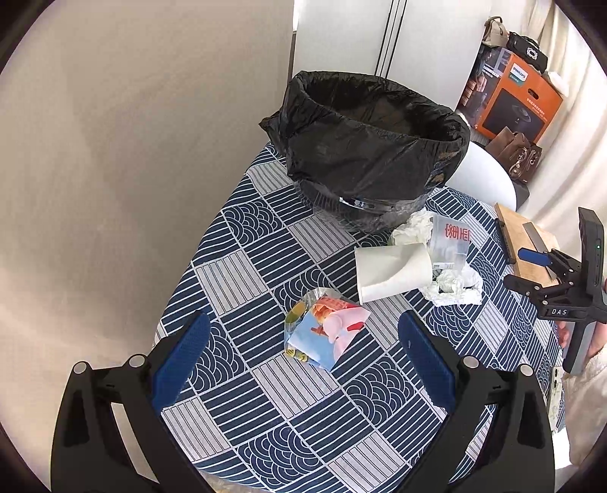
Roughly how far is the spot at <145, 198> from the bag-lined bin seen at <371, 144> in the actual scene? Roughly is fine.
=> 43 cm
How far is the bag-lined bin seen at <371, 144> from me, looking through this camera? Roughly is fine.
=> 20 cm
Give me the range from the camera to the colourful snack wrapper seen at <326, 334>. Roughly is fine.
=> 25 cm
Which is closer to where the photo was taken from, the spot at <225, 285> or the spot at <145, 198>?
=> the spot at <225, 285>
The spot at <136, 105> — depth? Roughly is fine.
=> 27 cm
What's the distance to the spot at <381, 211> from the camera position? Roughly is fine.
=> 29 cm
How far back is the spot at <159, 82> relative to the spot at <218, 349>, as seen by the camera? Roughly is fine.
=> 6 cm
